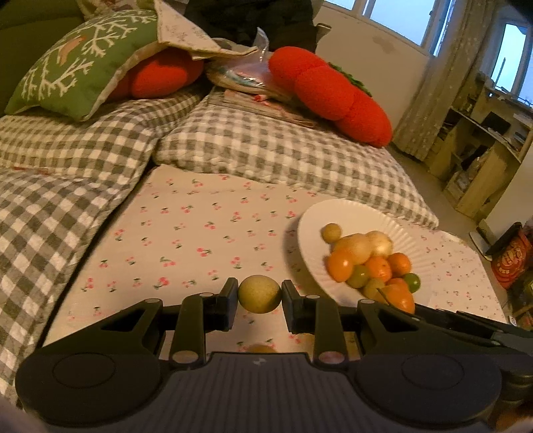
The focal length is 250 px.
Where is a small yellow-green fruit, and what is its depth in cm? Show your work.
Pixel: (259, 292)
Endpoints: (259, 275), (259, 314)
Apparent size = 314 - 275 = 39 px
Physical size ~ 2.3 cm
Depth = focal length * physical size / apparent size = 250 * 2.3 / 39 = 14.7 cm
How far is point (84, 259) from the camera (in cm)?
23.7
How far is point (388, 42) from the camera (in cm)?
151.5
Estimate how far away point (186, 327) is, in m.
0.08
